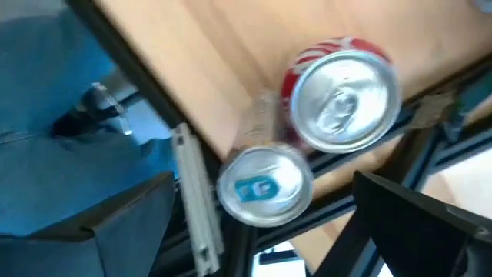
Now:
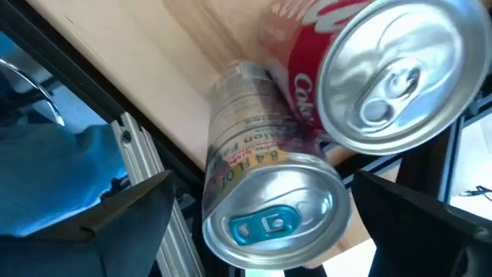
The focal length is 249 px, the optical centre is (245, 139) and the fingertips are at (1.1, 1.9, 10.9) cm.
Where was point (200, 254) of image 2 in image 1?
[221, 225]
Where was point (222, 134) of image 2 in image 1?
[240, 135]
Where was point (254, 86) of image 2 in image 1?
[270, 107]
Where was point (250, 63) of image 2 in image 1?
[274, 92]
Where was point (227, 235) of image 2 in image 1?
[234, 192]
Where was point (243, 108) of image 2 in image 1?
[256, 118]
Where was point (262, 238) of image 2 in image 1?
[255, 197]
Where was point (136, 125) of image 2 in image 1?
[188, 133]
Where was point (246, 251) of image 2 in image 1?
[244, 208]
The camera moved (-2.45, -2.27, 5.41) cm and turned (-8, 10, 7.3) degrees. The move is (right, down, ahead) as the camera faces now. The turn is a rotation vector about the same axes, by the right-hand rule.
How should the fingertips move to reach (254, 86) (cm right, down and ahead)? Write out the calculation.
In image 1: (270, 107)
Lens distortion: small
Corrected for the turn = (270, 107) rotated by (8, -10, -7.3) degrees = (220, 71)
Disparity in x = 220 - 254 = -34 px
Pixels from centre = 220 - 245 = -25 px
Depth = (focal length × move right - pixels from centre × move ahead) / disparity = (249 × (-2.45) - (-25) × 5.41) / (-34) = (-610.05 - (-135.25)) / (-34) = -474.8 / (-34) = 14.0 cm
Right of the camera = (x - centre x) × depth / focal length = (254 - 245) × 14.0 / 249 = 0.5 cm
Down from the camera = (y - centre y) × depth / focal length = (86 - 139) × 14.0 / 249 = -3.0 cm
Offset = (right, down, depth) - fingertips = (0.5, -3.0, 14.0) - (1.1, 1.9, 10.9) = (-0.6, -4.9, 3.1) cm
Between the fingers? no
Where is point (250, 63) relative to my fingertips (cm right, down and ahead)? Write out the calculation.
In image 1: (274, 92)
Lens distortion: small
Corrected for the turn = (274, 92) rotated by (8, -10, -7.3) degrees = (222, 54)
Disparity in x = 222 - 250 = -28 px
Pixels from centre = 222 - 245 = -23 px
Depth = (focal length × move right - pixels from centre × move ahead) / disparity = (249 × (-2.45) - (-23) × 5.41) / (-28) = (-610.05 - (-124.43)) / (-28) = -485.62 / (-28) = 17.3 cm
Right of the camera = (x - centre x) × depth / focal length = (250 - 245) × 17.3 / 249 = 0.3 cm
Down from the camera = (y - centre y) × depth / focal length = (63 - 139) × 17.3 / 249 = -5.3 cm
Offset = (right, down, depth) - fingertips = (0.3, -5.3, 17.3) - (1.1, 1.9, 10.9) = (-0.8, -7.2, 6.4) cm
Between the fingers? no
